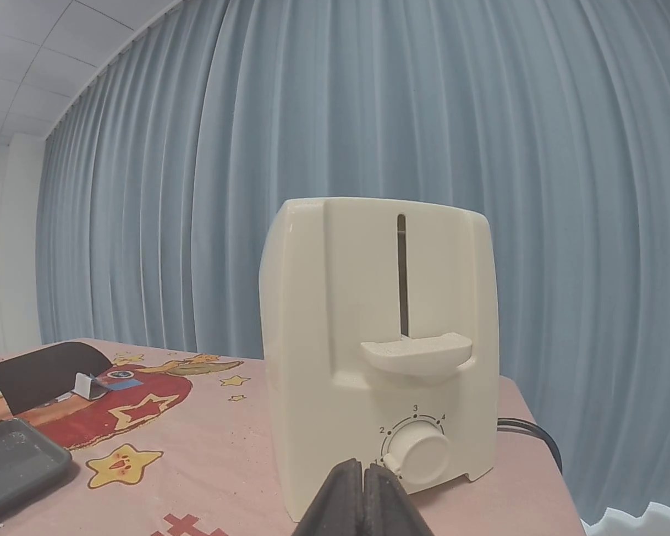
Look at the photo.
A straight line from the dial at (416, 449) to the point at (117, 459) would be 223 millimetres long.
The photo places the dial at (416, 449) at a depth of 109 millimetres.
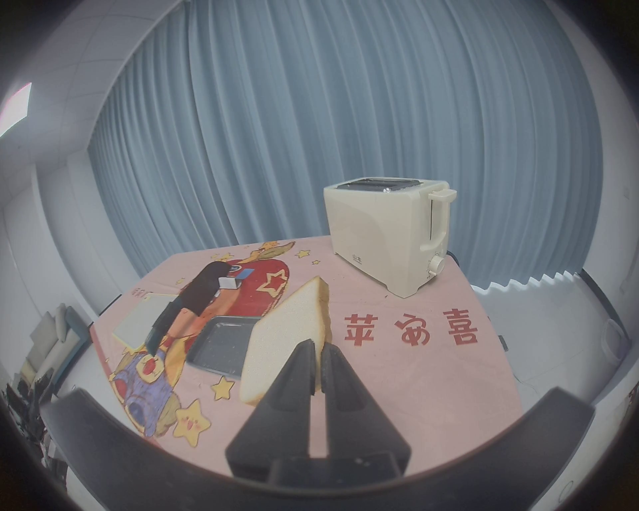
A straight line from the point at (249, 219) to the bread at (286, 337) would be 1189 millimetres long.
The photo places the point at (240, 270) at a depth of 455 millimetres.
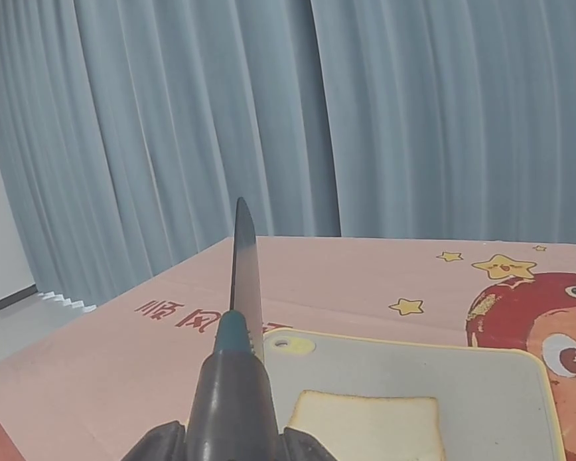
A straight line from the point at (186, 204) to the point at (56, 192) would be 1226 millimetres long.
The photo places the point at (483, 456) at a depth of 173 millimetres.
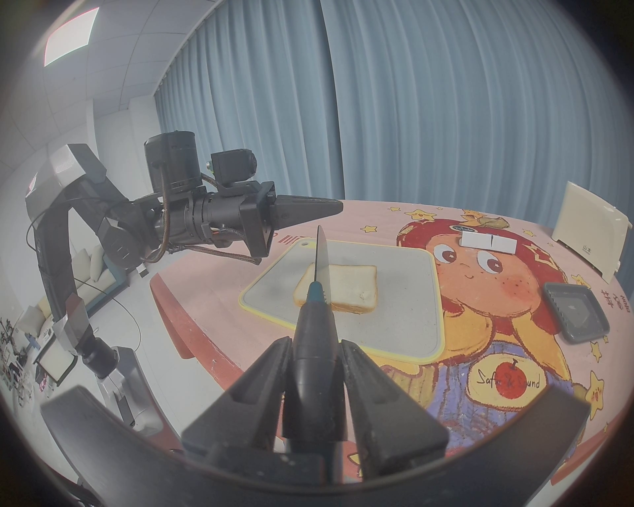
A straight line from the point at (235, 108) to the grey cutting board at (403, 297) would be 1766 millimetres long.
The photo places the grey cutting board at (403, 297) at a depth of 188 millimetres.
